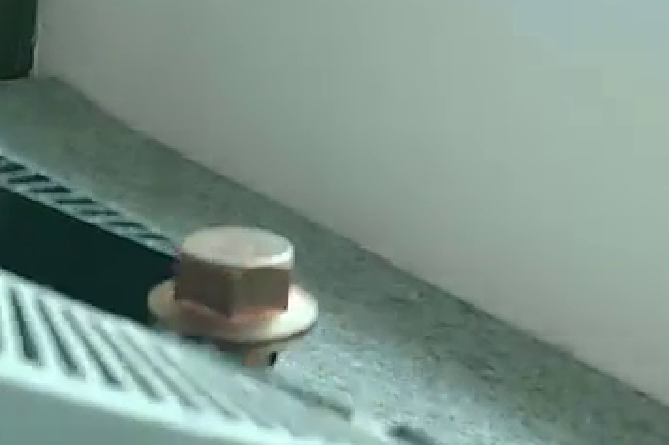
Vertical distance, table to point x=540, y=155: 9.9 cm.
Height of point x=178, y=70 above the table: 5.8 cm.
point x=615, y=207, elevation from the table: 8.8 cm.
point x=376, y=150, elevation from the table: 6.4 cm.
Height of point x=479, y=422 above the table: 0.0 cm.
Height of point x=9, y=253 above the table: 16.4 cm.
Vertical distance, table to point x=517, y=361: 0.0 cm.
